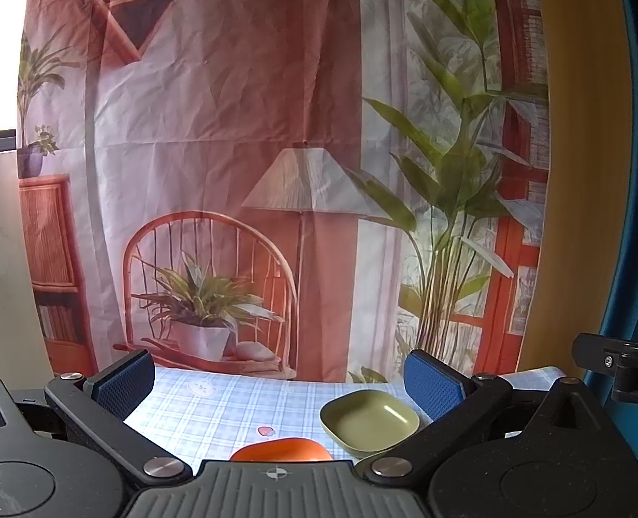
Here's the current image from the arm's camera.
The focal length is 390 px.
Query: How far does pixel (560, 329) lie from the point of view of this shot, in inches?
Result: 28.2 in.
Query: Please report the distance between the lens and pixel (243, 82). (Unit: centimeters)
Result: 63.6 cm.
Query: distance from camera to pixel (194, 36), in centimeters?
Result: 61.5 cm.
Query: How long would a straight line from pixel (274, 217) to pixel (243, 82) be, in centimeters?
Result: 25.3 cm.
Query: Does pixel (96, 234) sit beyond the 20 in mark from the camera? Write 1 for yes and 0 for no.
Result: 1
